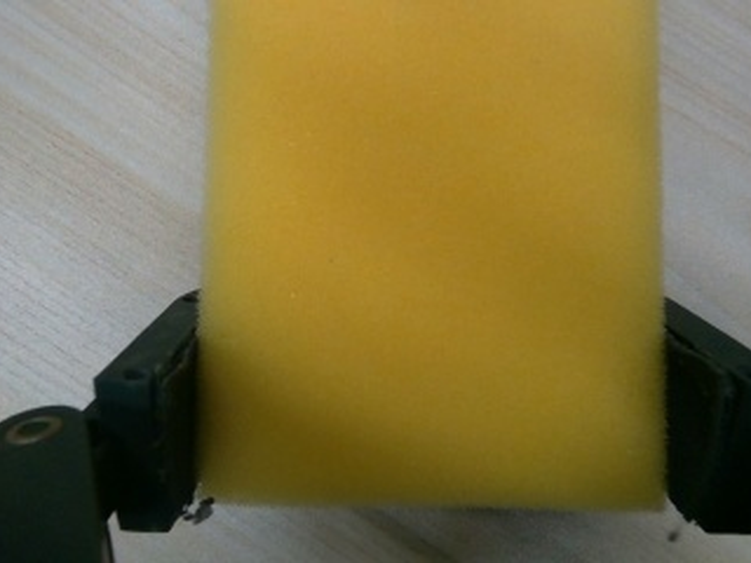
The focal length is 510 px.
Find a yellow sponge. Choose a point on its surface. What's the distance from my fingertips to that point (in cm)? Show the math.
Where the fingertips would meet: at (412, 310), depth ≈ 11.2 cm
Yellow sponge: at (432, 320), depth ≈ 7.4 cm
Ahead = object depth - fingertip depth = 7.4 - 11.2 = -3.8 cm
Right of the fingertips ≈ 0.0 cm
Down from the fingertips ≈ -0.1 cm
Total distance = √(ahead² + right² + down²) = √((-3.8)² + 0.0² + (-0.1)²) = 3.8 cm
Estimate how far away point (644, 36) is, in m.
0.077
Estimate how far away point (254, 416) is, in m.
0.074
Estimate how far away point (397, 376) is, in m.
0.074
